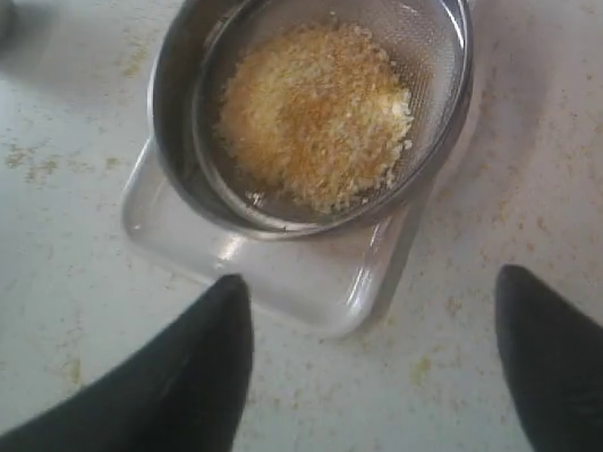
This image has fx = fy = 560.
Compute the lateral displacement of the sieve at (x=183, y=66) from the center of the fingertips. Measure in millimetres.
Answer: Best guess: 124 mm left.
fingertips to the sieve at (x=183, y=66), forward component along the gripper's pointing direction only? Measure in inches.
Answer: Still 12 in.
